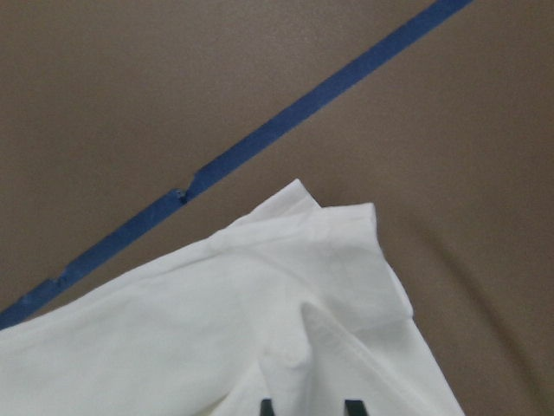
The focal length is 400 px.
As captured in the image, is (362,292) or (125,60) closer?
(362,292)

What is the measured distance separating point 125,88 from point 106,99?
0.034 feet

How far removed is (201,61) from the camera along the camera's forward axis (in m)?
0.195

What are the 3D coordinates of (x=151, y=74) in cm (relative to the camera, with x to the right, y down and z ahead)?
(-6.2, -6.5, 19.7)

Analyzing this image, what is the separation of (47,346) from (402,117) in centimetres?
19.8

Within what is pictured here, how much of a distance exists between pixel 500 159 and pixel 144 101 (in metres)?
0.169

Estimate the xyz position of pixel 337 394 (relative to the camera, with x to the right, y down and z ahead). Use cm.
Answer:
(2.5, 8.0, 17.0)

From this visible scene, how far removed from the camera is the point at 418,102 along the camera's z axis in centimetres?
18.4

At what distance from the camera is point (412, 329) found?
174 millimetres

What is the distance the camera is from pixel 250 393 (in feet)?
0.568

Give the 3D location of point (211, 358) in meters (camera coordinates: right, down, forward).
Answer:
(-0.030, 0.068, 0.179)

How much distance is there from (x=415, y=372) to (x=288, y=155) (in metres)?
0.111

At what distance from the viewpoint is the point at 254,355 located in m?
0.176

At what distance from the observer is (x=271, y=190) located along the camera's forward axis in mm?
188

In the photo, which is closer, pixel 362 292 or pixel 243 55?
pixel 362 292

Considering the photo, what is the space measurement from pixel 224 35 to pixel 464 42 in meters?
0.113

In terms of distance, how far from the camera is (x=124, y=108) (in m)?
0.197

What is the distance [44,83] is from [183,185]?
0.293 feet

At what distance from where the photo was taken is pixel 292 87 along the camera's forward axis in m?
0.190

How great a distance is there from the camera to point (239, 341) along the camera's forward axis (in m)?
0.178
